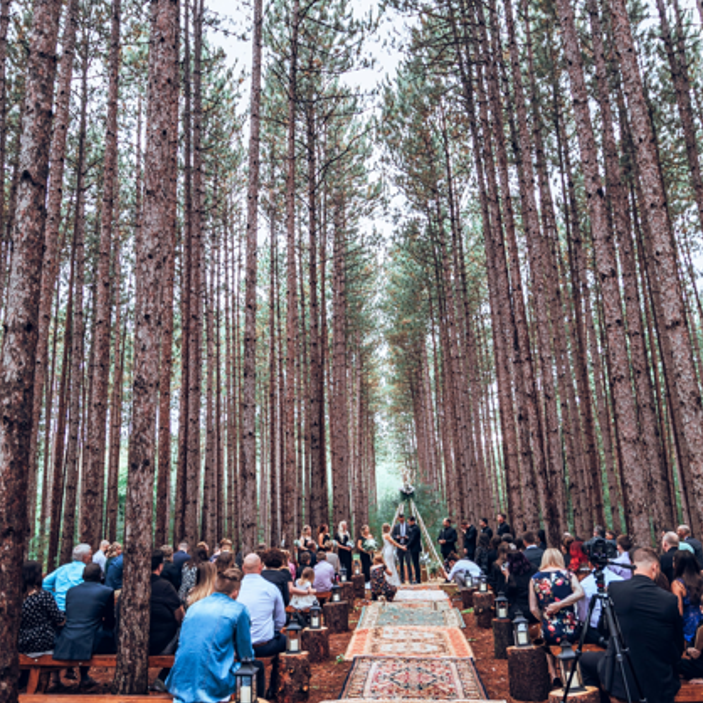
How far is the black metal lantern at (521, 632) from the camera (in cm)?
701.6
